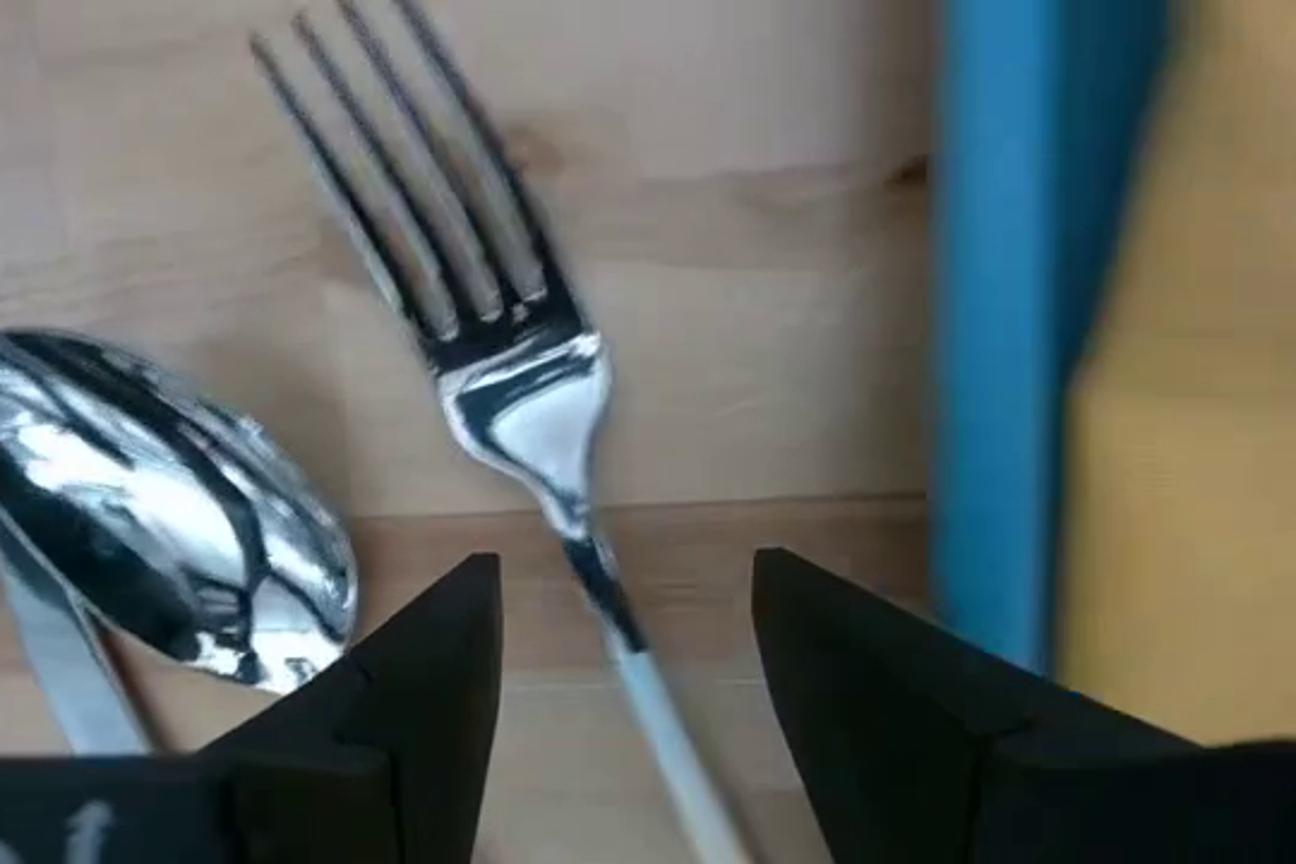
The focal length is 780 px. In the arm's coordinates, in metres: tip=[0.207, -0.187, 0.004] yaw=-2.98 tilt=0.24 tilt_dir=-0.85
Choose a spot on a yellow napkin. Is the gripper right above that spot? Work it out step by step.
Yellow napkin: at (1184, 586)
Going straight down, the gripper lands at: (625, 537)
Error right in the image ≈ 0.076 m
Error up in the image ≈ -0.001 m
Image right, in the arm's axes = (cos(yaw), sin(yaw)) = (cos(-2.98), sin(-2.98)) = (-0.987, -0.161)
Image up, in the arm's axes = (-sin(yaw), cos(yaw)) = (0.161, -0.987)
Move = error right * image right + error up * image up = 0.076 * (-0.987, -0.161) + (-0.001) * (0.161, -0.987) = (-0.075, -0.011) m
New position = tip + move = (0.207, -0.187) + (-0.075, -0.011) = (0.132, -0.198) m
Length of the move = sqrt((-0.075)^2 + (-0.011)^2) = 0.076 m
Lined up (within 0.02 m)? 0.076 >= 0.02, so no
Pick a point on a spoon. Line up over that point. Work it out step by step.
Spoon: at (166, 507)
Going straight down, the gripper lands at: (625, 537)
Error right in the image ≈ -0.072 m
Error up in the image ≈ 0.007 m
Image right, in the arm's axes = (cos(yaw), sin(yaw)) = (cos(-2.98), sin(-2.98)) = (-0.987, -0.161)
Image up, in the arm's axes = (-sin(yaw), cos(yaw)) = (0.161, -0.987)
Move = error right * image right + error up * image up = -0.072 * (-0.987, -0.161) + 0.007 * (0.161, -0.987) = (0.072, 0.005) m
New position = tip + move = (0.207, -0.187) + (0.072, 0.005) = (0.279, -0.182) m
Length of the move = sqrt(0.072^2 + 0.005^2) = 0.072 m
Lined up before the move (within 0.02 m)? 0.072 >= 0.02, so no
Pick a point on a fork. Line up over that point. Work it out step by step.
Fork: at (512, 351)
Going straight down, the gripper lands at: (625, 537)
Error right in the image ≈ -0.018 m
Error up in the image ≈ 0.030 m
Image right, in the arm's axes = (cos(yaw), sin(yaw)) = (cos(-2.98), sin(-2.98)) = (-0.987, -0.161)
Image up, in the arm's axes = (-sin(yaw), cos(yaw)) = (0.161, -0.987)
Move = error right * image right + error up * image up = -0.018 * (-0.987, -0.161) + 0.030 * (0.161, -0.987) = (0.023, -0.027) m
New position = tip + move = (0.207, -0.187) + (0.023, -0.027) = (0.230, -0.214) m
Length of the move = sqrt(0.023^2 + (-0.027)^2) = 0.035 m
Lined up before the move (within 0.02 m)? 0.035 >= 0.02, so no
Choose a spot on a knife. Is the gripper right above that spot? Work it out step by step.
Knife: at (80, 685)
Going straight down, the gripper lands at: (625, 537)
Error right in the image ≈ -0.099 m
Error up in the image ≈ -0.029 m
Image right, in the arm's axes = (cos(yaw), sin(yaw)) = (cos(-2.98), sin(-2.98)) = (-0.987, -0.161)
Image up, in the arm's axes = (-sin(yaw), cos(yaw)) = (0.161, -0.987)
Move = error right * image right + error up * image up = -0.099 * (-0.987, -0.161) + (-0.029) * (0.161, -0.987) = (0.093, 0.045) m
New position = tip + move = (0.207, -0.187) + (0.093, 0.045) = (0.300, -0.142) m
Length of the move = sqrt(0.093^2 + 0.045^2) = 0.103 m
Lined up (within 0.02 m)? 0.103 >= 0.02, so no
